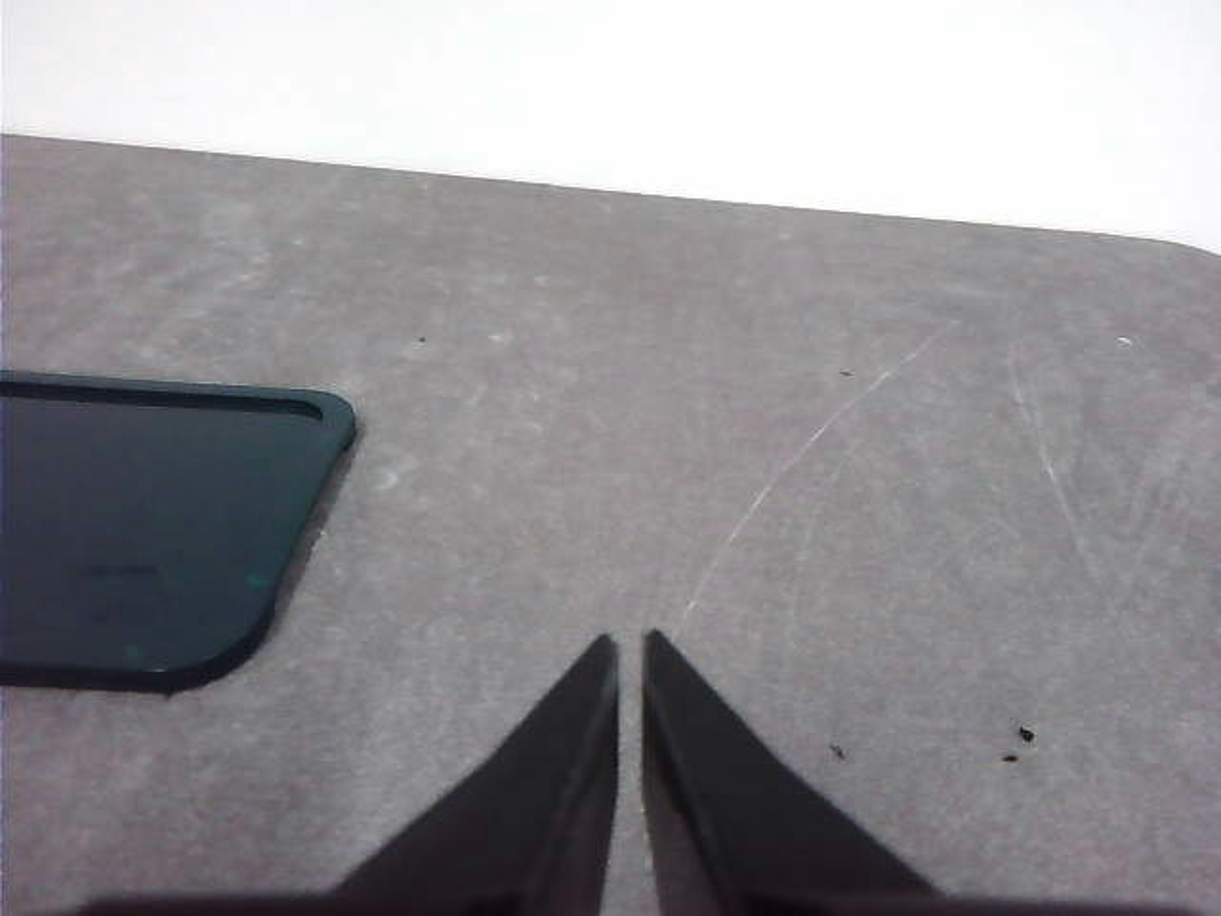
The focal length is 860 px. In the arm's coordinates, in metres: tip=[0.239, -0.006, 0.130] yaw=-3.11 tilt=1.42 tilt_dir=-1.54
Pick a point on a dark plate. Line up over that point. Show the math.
Dark plate: pixel (136, 525)
Going straight down, the gripper lands: below the picture
Offset right in the picture ≈ -0.168 m
Offset up in the picture ≈ 0.158 m
Picture right, in the arm's axes = (cos(yaw), sin(yaw)) = (cos(-3.11), sin(-3.11)) = (-1.000, -0.032)
Picture up, in the arm's axes = (-sin(yaw), cos(yaw)) = (0.032, -1.000)
Move = offset right × picture right + offset up × picture up = -0.168 × (-1.000, -0.032) + 0.158 × (0.032, -1.000) = (0.173, -0.153) m
New position = tip + move = (0.239, -0.006) + (0.173, -0.153) = (0.412, -0.159) m
Length of the move = √(0.173² + (-0.153)²) = 0.231 m
Lined up before moving (within 0.02 m)? 0.231 ≥ 0.02, so no
